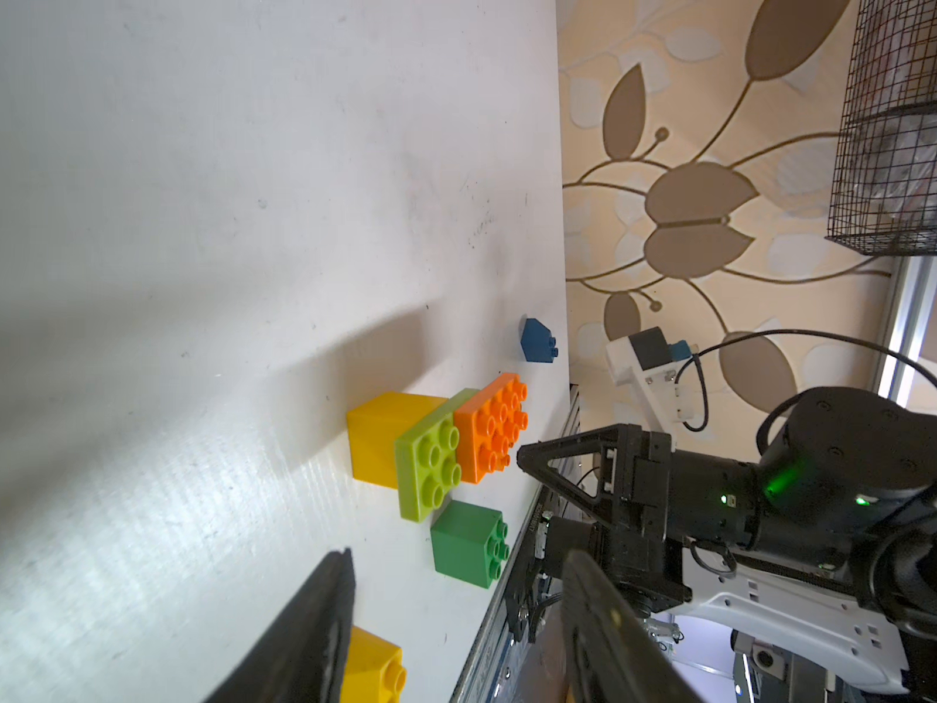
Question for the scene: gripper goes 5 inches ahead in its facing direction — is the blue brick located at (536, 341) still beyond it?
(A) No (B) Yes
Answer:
B
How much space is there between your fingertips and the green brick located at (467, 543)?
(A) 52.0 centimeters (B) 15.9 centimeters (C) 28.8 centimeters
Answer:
B
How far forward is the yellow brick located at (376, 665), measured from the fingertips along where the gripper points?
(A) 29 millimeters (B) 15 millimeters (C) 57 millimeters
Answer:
A
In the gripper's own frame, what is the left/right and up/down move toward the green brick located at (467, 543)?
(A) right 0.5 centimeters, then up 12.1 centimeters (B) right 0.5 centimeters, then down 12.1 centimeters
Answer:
B
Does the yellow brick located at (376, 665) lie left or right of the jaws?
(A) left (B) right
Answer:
A
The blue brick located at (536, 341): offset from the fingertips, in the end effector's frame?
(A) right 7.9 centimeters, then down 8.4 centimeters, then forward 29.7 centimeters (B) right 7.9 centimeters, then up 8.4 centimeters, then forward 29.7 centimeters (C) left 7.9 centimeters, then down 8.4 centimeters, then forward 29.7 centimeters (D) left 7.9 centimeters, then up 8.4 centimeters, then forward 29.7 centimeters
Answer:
A
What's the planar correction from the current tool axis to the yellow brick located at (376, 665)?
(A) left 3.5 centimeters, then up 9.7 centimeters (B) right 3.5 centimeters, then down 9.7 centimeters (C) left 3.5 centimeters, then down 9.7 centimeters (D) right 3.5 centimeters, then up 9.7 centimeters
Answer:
C
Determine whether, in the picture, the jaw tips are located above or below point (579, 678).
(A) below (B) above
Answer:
B
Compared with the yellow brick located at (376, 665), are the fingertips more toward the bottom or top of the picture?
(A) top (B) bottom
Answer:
A
